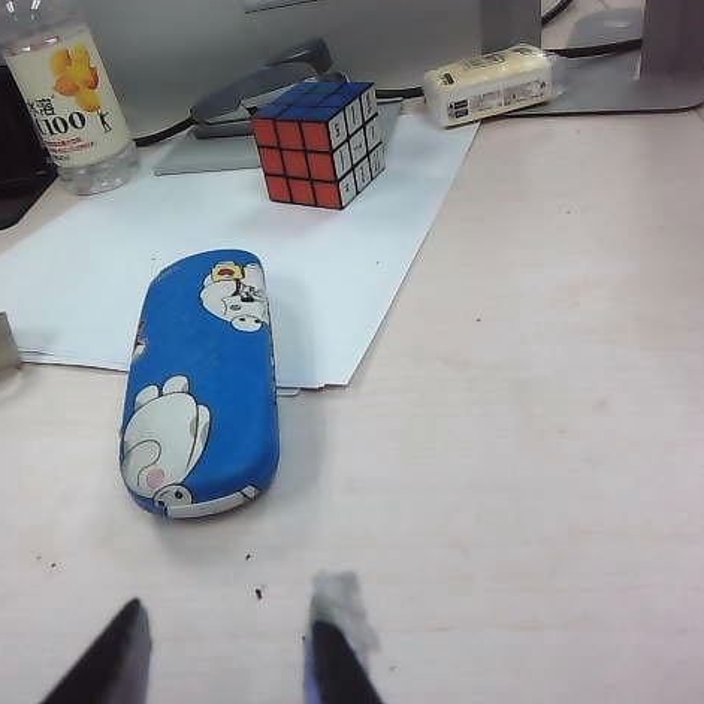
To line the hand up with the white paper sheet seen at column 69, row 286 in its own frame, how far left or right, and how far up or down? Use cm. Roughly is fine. Left: 13cm; down: 11cm
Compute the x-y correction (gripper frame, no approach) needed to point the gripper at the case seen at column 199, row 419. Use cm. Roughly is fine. Left: 3cm; down: 7cm
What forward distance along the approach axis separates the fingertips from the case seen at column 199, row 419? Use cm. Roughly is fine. 14cm
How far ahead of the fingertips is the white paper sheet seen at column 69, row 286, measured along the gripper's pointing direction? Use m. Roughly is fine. 0.32m
